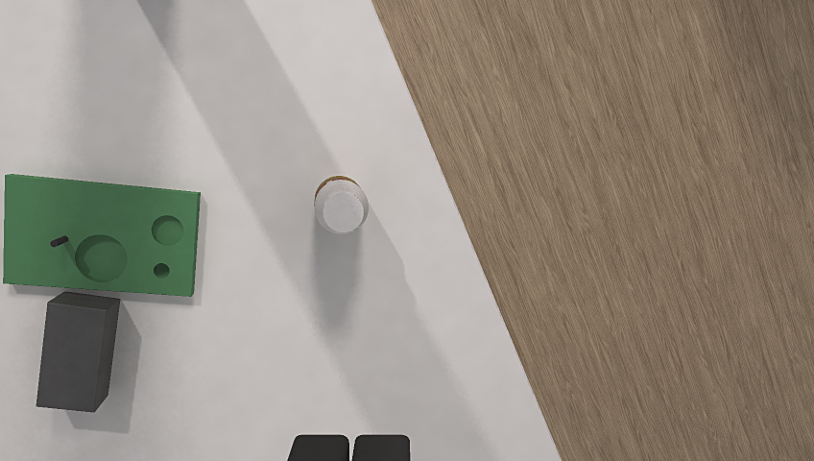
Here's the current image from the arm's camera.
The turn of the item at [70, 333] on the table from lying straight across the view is 79°.
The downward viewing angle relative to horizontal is 77°.
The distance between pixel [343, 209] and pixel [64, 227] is 24 cm.
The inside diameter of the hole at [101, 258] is 4 cm.
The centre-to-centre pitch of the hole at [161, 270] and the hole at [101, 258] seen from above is 5 cm.
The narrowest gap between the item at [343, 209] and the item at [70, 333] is 19 cm.
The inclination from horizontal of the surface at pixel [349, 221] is 0°.
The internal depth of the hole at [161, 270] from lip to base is 1 cm.
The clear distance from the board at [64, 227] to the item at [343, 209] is 10 cm.
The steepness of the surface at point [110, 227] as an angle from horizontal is 0°.
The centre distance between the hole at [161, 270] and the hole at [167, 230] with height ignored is 4 cm.
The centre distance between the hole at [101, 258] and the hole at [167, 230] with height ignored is 6 cm.
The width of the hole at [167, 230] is 3 cm.
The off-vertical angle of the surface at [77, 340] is 90°.
